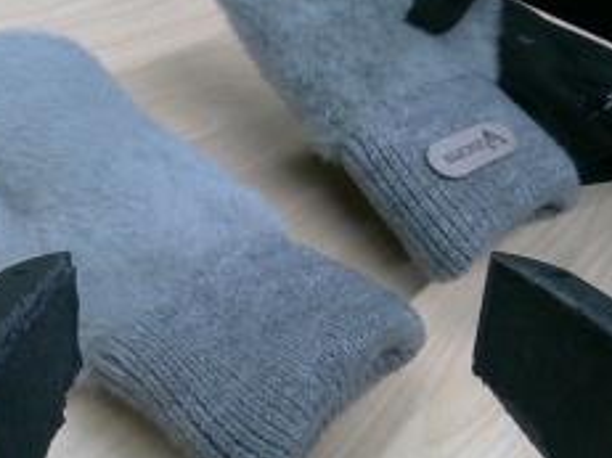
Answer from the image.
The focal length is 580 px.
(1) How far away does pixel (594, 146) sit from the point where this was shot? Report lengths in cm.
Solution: 30.7 cm.
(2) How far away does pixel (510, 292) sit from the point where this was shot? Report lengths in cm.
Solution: 9.4 cm.
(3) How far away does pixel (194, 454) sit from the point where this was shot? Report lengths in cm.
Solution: 13.8 cm.
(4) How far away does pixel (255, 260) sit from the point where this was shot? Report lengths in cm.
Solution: 18.5 cm.
